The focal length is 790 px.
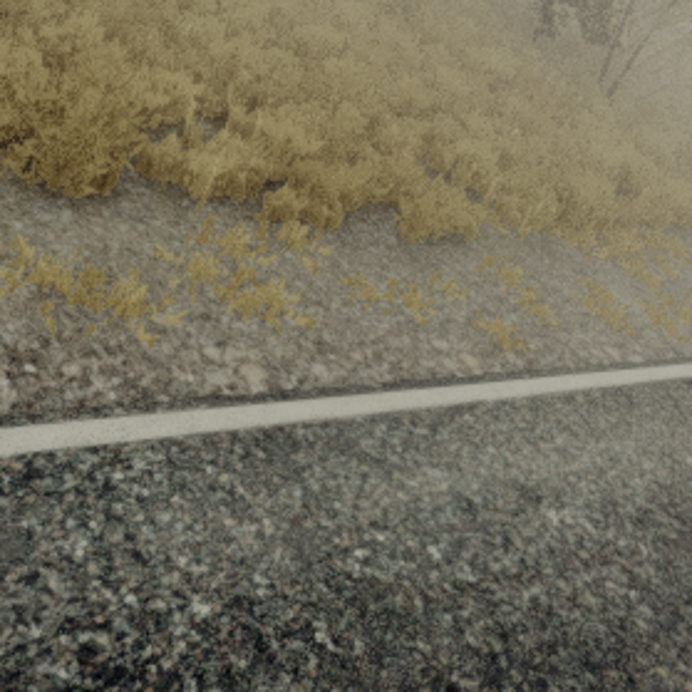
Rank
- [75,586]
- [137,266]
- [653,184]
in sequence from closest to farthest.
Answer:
[75,586], [137,266], [653,184]

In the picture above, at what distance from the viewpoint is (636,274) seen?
9.24m

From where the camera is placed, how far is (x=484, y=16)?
15.0m

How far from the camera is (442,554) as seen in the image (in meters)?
4.27

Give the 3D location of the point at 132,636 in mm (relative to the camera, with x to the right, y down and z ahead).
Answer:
(-821, 1103, 3204)

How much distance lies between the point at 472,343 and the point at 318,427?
2198 mm

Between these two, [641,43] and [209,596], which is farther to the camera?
[641,43]

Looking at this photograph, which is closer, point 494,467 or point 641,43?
point 494,467

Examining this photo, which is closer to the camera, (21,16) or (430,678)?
(430,678)

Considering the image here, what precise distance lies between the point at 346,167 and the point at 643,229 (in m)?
5.79

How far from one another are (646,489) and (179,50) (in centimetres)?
596

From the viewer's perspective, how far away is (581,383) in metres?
6.46

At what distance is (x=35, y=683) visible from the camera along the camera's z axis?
9.59 feet

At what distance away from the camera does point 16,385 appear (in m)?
4.04

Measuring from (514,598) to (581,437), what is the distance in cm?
186

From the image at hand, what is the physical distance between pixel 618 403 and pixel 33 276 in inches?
178

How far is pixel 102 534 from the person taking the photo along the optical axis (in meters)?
3.48

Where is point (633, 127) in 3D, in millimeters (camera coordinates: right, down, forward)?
(5603, -4286, 14989)

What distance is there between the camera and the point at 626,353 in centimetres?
756

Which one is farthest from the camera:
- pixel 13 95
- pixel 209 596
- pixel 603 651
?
pixel 13 95

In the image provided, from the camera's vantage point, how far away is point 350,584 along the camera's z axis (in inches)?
152

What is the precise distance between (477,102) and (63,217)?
23.8ft

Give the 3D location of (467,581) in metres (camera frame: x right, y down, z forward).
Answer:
(0.63, 1.19, 4.21)
